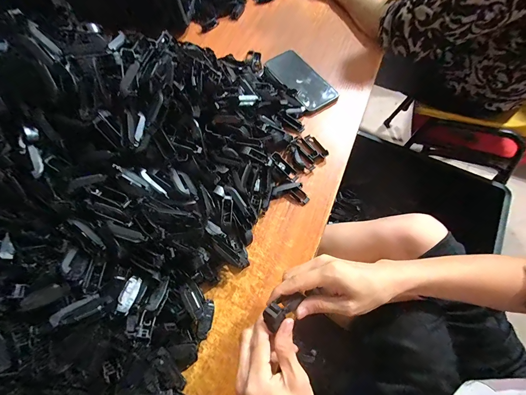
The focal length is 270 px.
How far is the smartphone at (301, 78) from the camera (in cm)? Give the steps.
Edges: (273, 57), (326, 106)
Physical span across the view ≈ 14.5 cm
Span in pixels = √((326 − 273)² + (106 − 57)²) = 72 px
Distance = focal length × physical span / span in pixels = 270 × 14.5 / 72 = 54.4 cm
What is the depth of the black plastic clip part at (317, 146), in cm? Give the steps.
Edges: (306, 136), (326, 156)
Physical span across the view ≈ 5.1 cm
Span in pixels = √((326 − 306)² + (156 − 136)²) = 28 px
Distance = focal length × physical span / span in pixels = 270 × 5.1 / 28 = 49.2 cm
